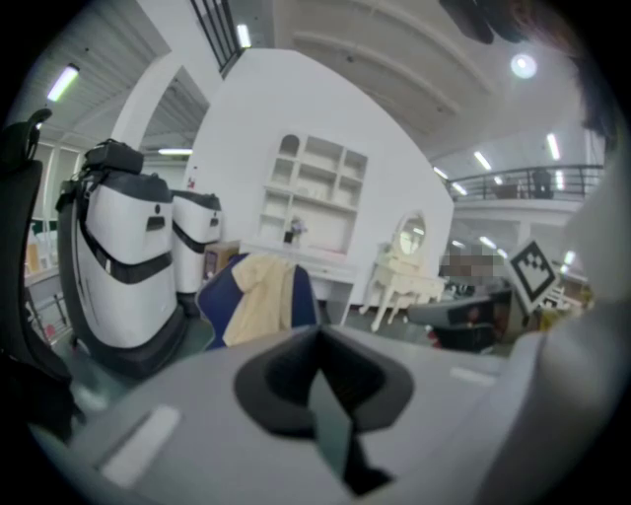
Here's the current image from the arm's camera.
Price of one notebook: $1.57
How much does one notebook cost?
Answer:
$1.57
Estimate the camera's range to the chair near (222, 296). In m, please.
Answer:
0.5 m
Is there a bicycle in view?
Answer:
No, there is no bicycle in view.
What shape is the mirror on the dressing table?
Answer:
The mirror is oval.
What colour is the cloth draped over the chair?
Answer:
Cream or beige.
